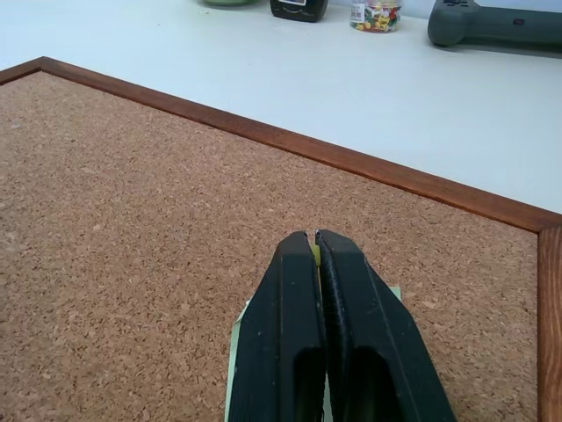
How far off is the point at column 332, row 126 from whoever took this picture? 24.2 cm
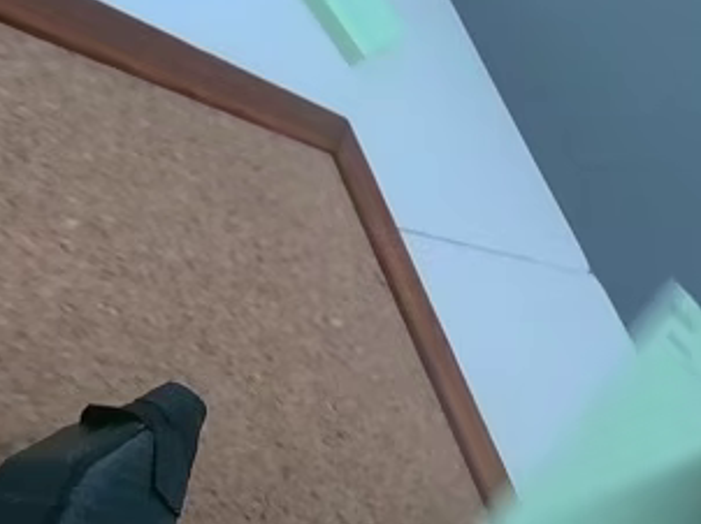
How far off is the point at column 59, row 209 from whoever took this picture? 17.4 cm
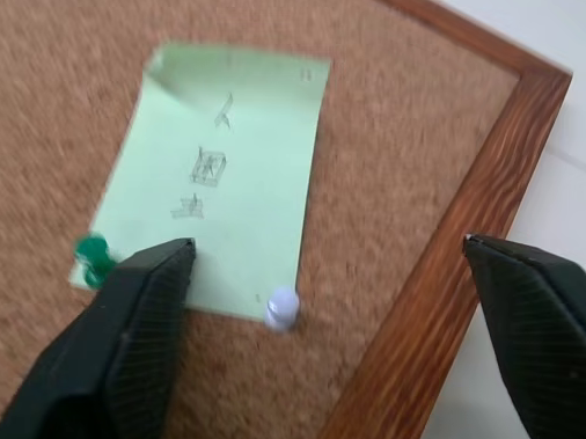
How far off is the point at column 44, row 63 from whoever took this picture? 13.4 cm
